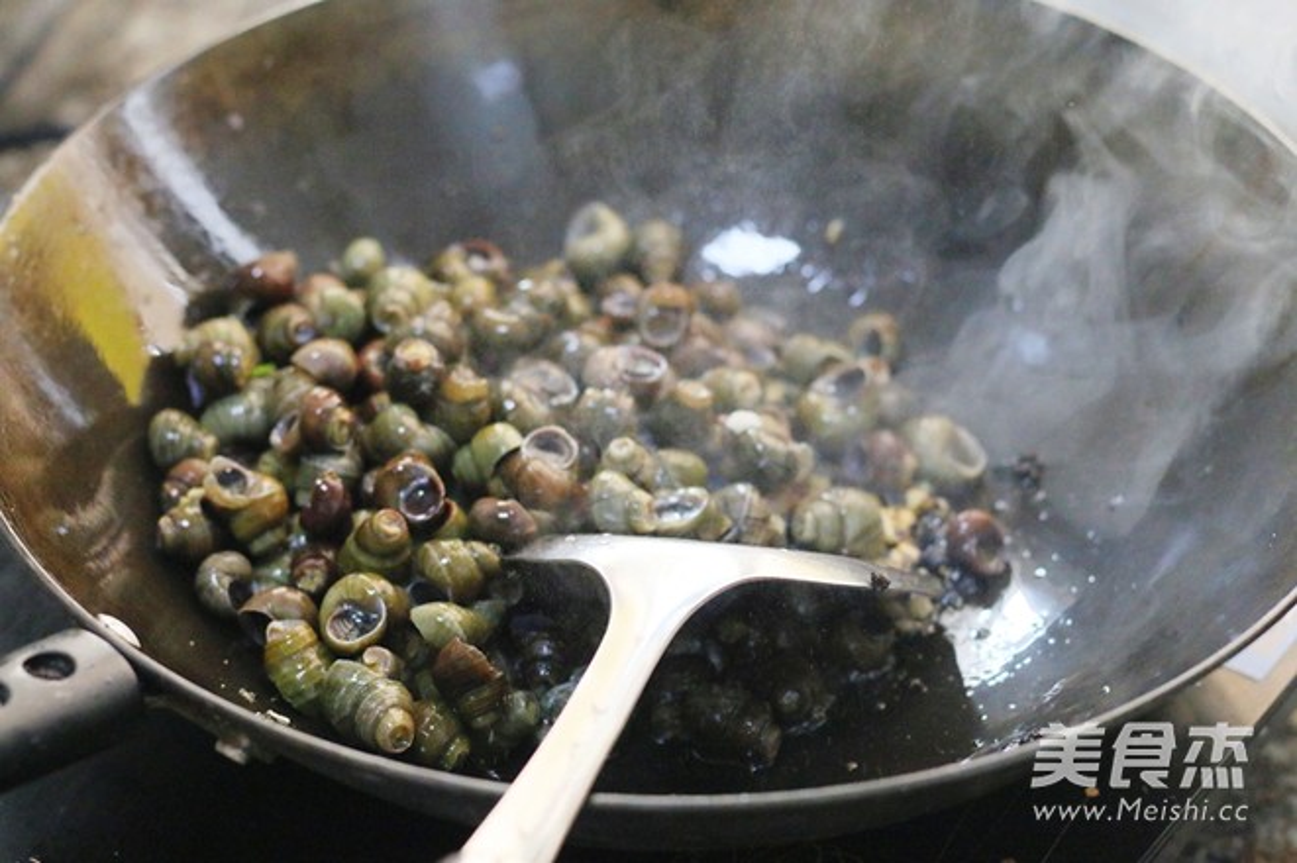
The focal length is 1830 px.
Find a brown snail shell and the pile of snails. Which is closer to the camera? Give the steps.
Brown snail shell: at (297, 663), depth ≈ 39.7 cm
Pile of snails: at (524, 444), depth ≈ 43.8 cm
Compare the depths: 39.7 < 43.8
Answer: brown snail shell
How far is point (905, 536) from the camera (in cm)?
45.4
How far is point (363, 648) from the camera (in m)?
0.404
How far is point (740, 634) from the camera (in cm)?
41.7
